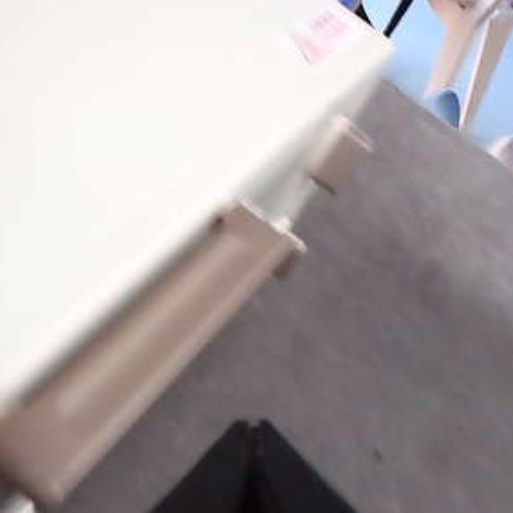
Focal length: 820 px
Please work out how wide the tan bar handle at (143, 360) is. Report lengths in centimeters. 2.7 centimeters
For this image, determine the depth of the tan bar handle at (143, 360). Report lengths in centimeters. 25.3 centimeters
